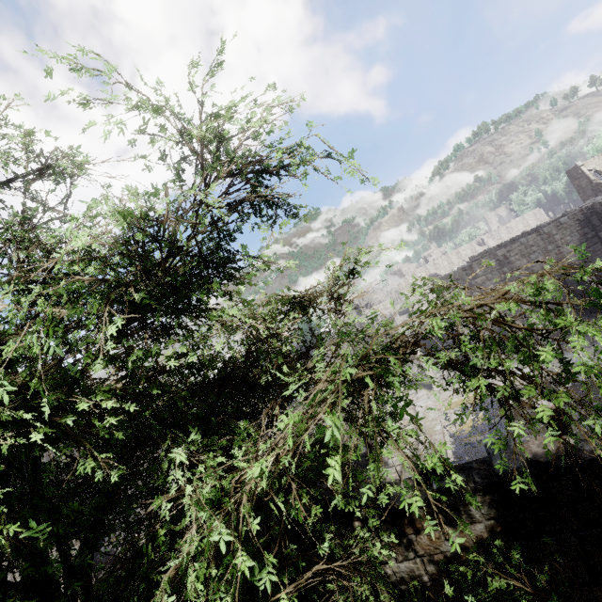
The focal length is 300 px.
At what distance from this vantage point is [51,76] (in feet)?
6.50

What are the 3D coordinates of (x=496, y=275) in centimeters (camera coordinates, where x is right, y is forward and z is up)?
(1387, 2139, 184)

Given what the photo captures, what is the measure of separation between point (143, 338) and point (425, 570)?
6.17m

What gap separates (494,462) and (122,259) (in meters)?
5.83

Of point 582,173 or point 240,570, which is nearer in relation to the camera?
point 240,570

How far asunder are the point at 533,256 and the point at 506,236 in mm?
49145

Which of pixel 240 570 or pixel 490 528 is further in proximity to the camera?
pixel 490 528

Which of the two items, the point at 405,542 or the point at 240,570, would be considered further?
the point at 405,542

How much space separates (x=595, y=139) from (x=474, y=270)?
6974cm

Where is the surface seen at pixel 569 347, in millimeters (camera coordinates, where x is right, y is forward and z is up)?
(16004, 17938, -2775)

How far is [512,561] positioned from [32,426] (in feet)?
19.4

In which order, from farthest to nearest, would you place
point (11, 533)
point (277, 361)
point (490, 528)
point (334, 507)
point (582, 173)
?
point (582, 173)
point (334, 507)
point (490, 528)
point (277, 361)
point (11, 533)

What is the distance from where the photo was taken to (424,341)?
32500mm

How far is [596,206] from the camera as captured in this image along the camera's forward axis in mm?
18422

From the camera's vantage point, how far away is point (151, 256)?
7.18 feet

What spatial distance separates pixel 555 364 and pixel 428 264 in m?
55.6

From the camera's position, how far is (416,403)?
63.6 ft

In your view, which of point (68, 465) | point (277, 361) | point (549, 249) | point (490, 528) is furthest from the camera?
point (549, 249)

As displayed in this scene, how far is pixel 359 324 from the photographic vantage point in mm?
34688

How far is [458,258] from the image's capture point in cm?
6544

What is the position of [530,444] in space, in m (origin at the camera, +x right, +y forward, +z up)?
(3.70, 4.84, -2.31)

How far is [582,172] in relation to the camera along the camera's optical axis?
35.2 meters

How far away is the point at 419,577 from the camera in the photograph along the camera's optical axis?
17.2 ft
